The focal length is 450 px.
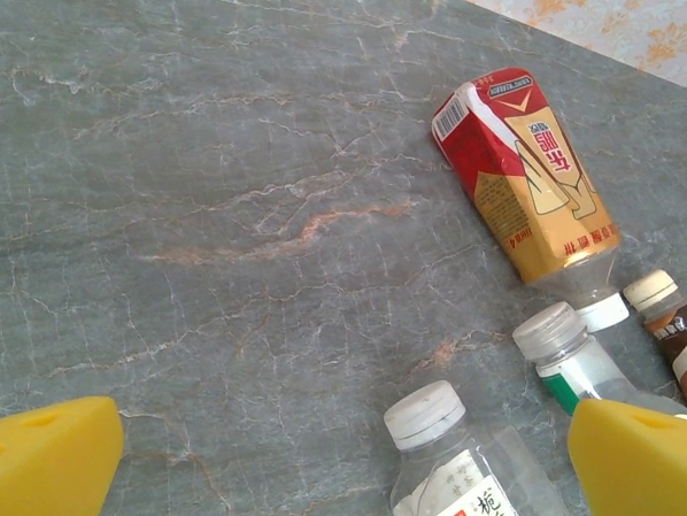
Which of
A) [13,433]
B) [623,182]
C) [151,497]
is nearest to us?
[13,433]

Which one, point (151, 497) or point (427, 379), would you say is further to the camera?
point (427, 379)

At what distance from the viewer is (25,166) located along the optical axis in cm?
23.7

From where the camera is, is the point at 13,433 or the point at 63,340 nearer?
the point at 13,433

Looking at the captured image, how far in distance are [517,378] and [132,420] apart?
0.23 meters

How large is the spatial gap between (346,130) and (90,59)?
6.60 inches

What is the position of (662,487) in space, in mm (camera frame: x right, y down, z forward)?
(49, 35, 69)

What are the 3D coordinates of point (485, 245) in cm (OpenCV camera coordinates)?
(10.1, -0.9, 32.4)

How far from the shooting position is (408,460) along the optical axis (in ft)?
0.76

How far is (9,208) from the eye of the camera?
0.744 ft

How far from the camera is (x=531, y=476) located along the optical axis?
23.7 cm

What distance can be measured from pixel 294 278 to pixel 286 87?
0.14 metres

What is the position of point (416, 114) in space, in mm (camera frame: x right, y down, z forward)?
(56, -111, 349)

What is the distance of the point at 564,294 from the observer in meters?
0.29

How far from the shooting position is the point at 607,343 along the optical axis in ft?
1.08

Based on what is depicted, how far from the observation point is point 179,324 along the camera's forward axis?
0.23m

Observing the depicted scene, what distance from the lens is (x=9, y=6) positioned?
267mm

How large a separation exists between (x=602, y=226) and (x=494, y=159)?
7.7 centimetres

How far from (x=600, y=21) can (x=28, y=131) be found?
1.647 feet

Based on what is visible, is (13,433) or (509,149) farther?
(509,149)

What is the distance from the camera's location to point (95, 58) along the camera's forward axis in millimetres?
274

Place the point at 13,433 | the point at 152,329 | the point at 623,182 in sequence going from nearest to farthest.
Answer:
the point at 13,433 → the point at 152,329 → the point at 623,182
